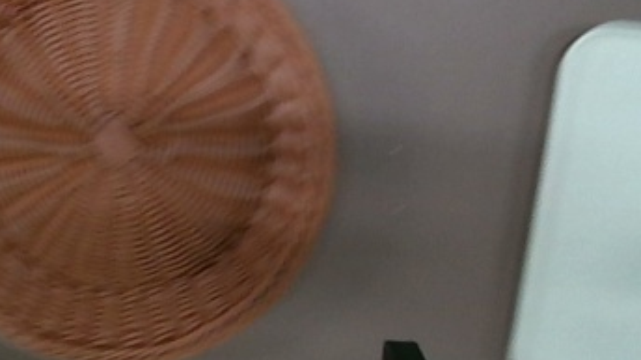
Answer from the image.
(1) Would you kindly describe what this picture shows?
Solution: A round woven brown basket sits on a plain grey surface at the left, with part of a pale, flat object at the right and a small dark object at the bottom edge.
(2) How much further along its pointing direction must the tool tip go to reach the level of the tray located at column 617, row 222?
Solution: 31.9 cm
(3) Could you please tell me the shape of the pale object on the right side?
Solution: Rectangular with rounded corners
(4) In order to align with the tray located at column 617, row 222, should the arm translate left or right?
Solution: Right
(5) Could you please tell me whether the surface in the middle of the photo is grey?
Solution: Yes, it is grey.
